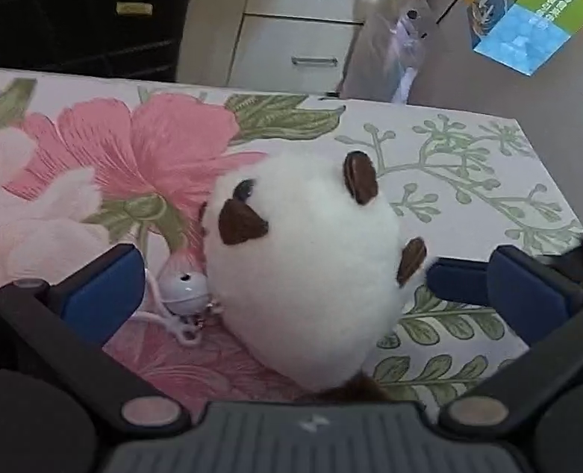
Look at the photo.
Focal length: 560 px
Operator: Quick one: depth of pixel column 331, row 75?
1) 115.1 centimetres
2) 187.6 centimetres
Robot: 1)
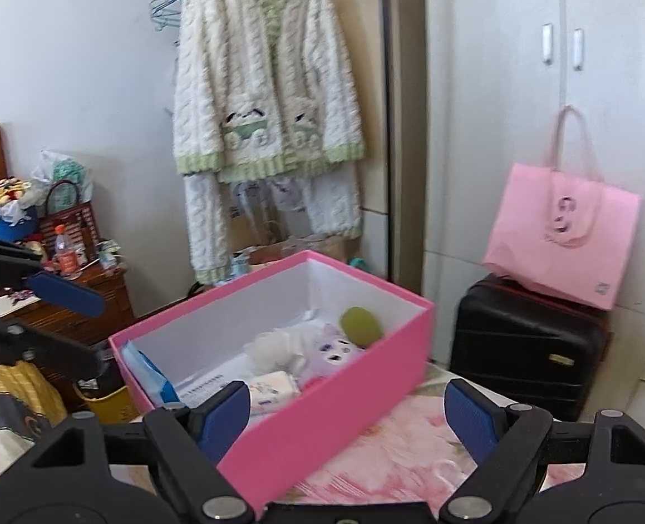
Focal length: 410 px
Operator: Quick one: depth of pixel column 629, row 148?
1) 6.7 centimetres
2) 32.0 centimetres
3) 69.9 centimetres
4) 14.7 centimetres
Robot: 3)
